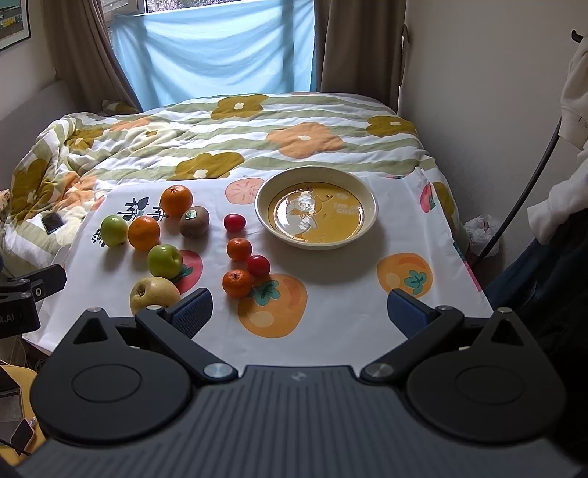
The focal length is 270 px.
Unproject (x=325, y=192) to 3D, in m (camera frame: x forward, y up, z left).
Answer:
(0.504, 0.065, -0.053)

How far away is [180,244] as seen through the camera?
0.424 meters

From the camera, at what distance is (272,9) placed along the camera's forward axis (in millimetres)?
1237

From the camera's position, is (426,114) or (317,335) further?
(426,114)

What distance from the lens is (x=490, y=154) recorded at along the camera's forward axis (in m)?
0.775

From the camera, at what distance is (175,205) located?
44.6 centimetres

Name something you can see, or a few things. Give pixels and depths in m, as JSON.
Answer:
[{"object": "white printed cloth", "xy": [348, 312], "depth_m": 0.342}, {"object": "loose round fruits", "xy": [145, 233], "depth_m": 0.391}, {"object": "empty cream-and-yellow ceramic dish", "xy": [367, 198], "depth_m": 0.464}]

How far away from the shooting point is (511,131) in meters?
0.644

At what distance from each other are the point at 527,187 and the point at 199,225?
27.17 inches

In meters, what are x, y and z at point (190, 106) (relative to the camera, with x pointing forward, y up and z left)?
(1.277, 0.639, 0.562)

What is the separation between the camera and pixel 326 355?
11.86 inches

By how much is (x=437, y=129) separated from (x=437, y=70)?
0.946 feet

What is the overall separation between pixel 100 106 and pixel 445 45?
2.102 meters

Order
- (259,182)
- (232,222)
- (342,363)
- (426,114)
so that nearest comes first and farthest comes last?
(342,363)
(232,222)
(259,182)
(426,114)

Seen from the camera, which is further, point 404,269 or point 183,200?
point 183,200

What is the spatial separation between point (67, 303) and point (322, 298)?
424mm

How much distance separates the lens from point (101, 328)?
0.220 ft

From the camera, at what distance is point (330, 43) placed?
126.5 cm
